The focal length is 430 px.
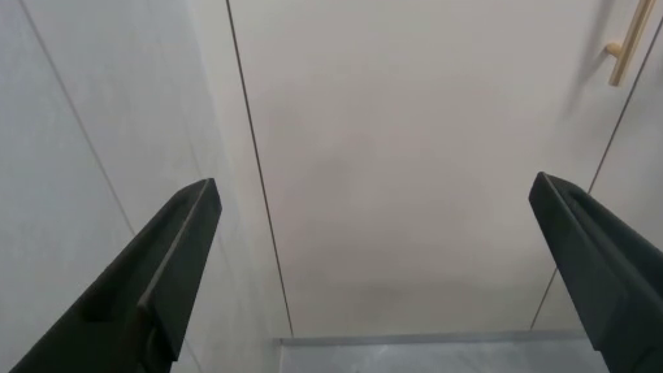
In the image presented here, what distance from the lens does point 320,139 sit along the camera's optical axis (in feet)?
1.897

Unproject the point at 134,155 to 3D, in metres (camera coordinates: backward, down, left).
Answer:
(-0.351, -0.025, 0.160)

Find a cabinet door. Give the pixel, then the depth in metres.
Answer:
(425,151), 0.590 metres

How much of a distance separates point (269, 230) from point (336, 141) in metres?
0.194

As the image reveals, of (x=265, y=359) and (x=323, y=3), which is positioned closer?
(x=323, y=3)

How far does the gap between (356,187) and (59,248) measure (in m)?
0.420

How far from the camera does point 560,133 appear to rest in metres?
0.569

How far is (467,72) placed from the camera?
521mm

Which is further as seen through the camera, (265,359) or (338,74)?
(265,359)

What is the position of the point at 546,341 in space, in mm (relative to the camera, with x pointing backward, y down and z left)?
(-746, 283, -394)

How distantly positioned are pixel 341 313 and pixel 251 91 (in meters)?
0.453

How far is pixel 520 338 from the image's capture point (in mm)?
755

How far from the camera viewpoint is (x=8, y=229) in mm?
226

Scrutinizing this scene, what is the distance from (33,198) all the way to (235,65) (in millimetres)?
318

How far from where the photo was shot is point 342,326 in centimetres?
81.0

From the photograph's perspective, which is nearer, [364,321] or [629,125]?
[629,125]

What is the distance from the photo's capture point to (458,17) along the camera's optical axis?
48.2 centimetres

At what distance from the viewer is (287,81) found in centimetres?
53.0
